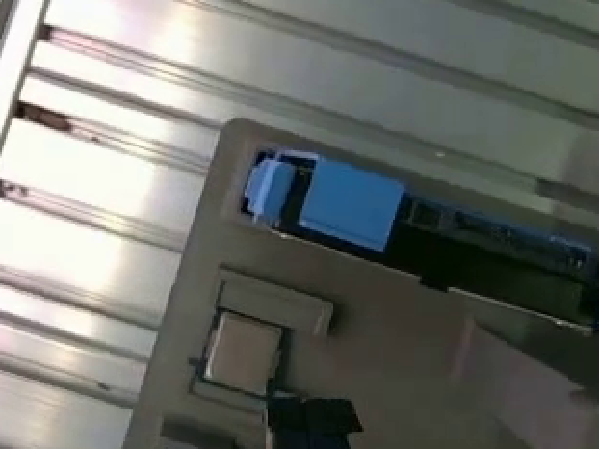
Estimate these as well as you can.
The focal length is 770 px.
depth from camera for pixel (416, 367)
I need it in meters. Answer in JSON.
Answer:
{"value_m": 0.383}
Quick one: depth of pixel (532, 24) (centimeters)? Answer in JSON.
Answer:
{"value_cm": 38.9}
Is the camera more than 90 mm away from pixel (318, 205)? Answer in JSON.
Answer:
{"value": true}
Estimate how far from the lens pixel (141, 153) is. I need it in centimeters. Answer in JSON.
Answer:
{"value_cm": 37.5}
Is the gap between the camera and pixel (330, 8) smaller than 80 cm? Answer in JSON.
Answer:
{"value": true}
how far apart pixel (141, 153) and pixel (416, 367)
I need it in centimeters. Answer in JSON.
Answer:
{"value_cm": 17.0}
